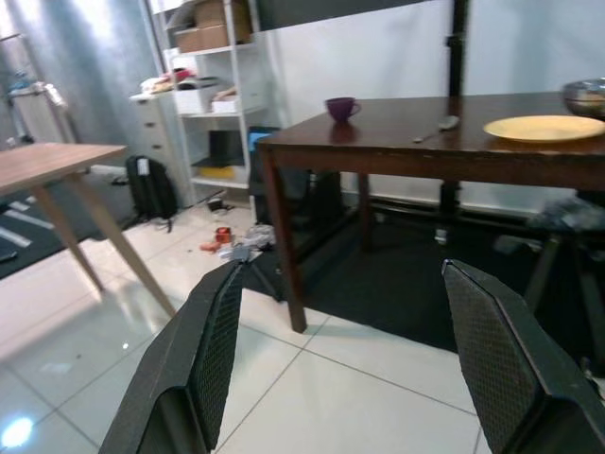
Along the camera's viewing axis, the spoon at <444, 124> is 912 mm out.
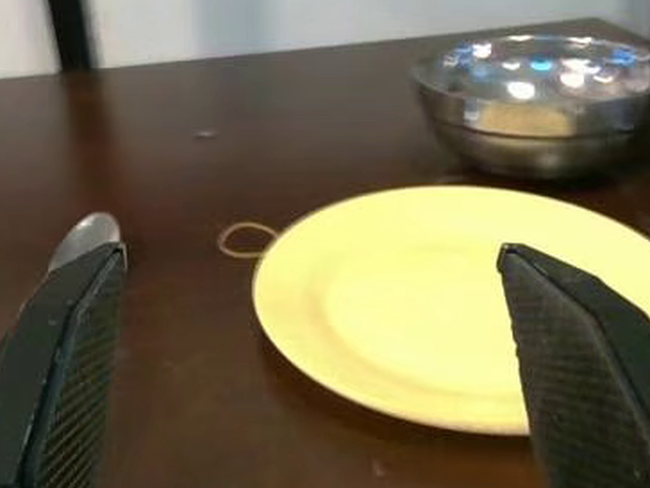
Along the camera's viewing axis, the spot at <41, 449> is 70 mm out.
